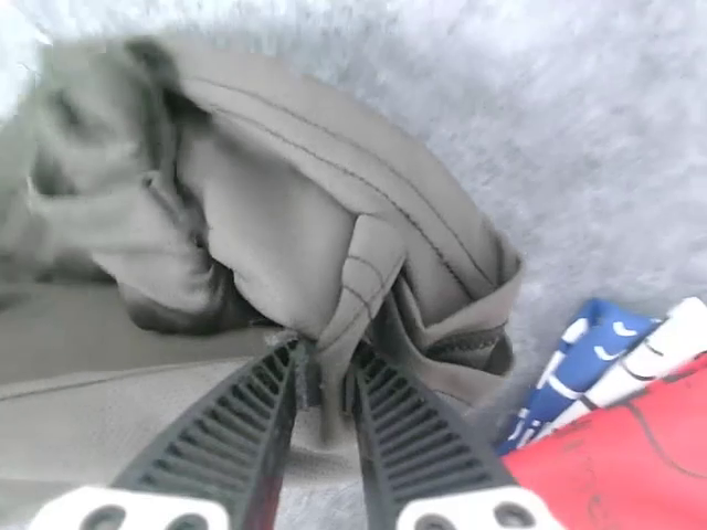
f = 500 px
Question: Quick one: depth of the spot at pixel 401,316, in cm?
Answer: Approx. 15.2cm.

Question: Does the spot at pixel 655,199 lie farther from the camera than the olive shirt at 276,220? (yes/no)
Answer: Yes.

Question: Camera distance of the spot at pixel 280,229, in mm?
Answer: Approx. 151mm.

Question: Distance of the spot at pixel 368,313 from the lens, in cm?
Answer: Approx. 13.5cm.

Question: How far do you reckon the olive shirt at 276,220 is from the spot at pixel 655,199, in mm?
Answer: Approx. 196mm.

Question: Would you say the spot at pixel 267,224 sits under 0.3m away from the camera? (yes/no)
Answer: Yes.

